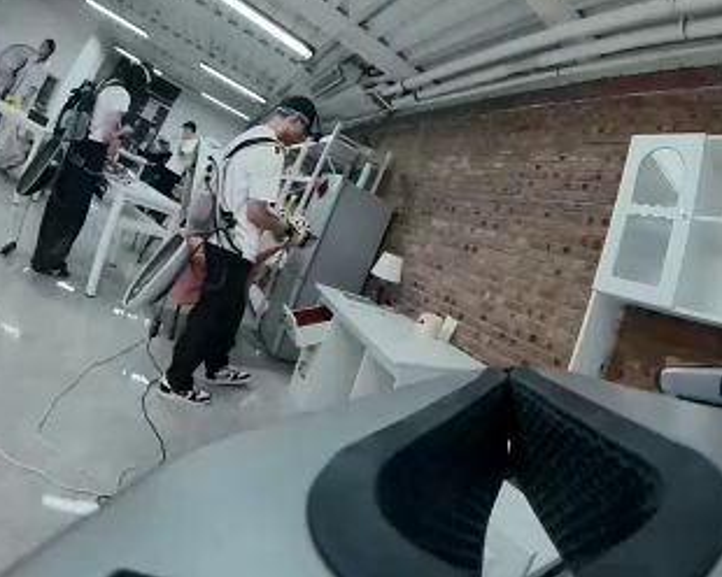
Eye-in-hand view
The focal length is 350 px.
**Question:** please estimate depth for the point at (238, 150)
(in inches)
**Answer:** About 65.1 in

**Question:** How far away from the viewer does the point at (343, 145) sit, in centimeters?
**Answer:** About 308.3 cm

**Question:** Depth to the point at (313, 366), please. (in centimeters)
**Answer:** About 234.2 cm

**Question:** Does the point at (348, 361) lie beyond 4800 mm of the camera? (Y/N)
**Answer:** N

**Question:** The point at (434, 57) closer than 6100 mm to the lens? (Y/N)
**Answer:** Y

